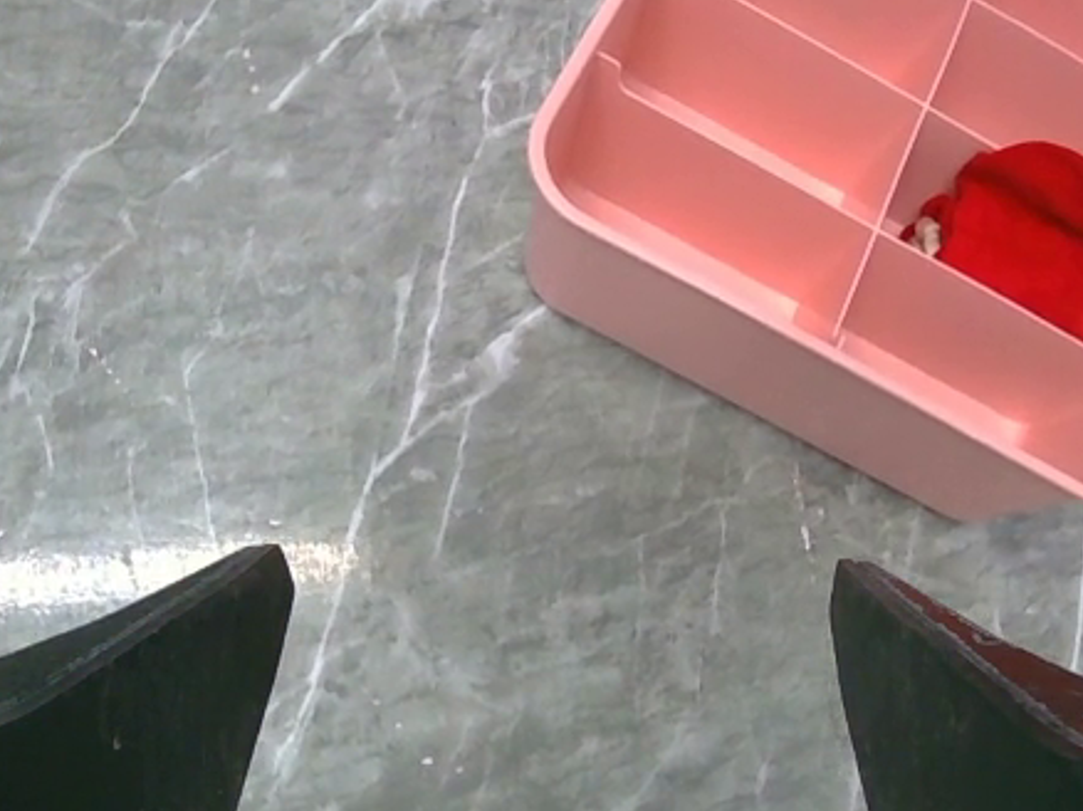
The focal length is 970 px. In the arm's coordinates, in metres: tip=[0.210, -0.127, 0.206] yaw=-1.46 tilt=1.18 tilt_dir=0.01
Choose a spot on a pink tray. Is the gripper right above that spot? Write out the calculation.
Pink tray: pixel (780, 82)
Where the gripper would land: (440, 670)
Gap right in the picture ≈ 0.113 m
Gap up in the picture ≈ 0.224 m
Picture right, in the arm's axes = (cos(yaw), sin(yaw)) = (cos(-1.46), sin(-1.46)) = (0.111, -0.994)
Picture up, in the arm's axes = (-sin(yaw), cos(yaw)) = (0.994, 0.111)
Move = gap right × picture right + gap up × picture up = 0.113 × (0.111, -0.994) + 0.224 × (0.994, 0.111) = (0.235, -0.087) m
Goal = tip + move = (0.210, -0.127) + (0.235, -0.087) = (0.445, -0.214) m
Distance to move = √(0.235² + (-0.087)²) = 0.251 m
Lined up (within 0.02 m)? 0.251 ≥ 0.02, so no
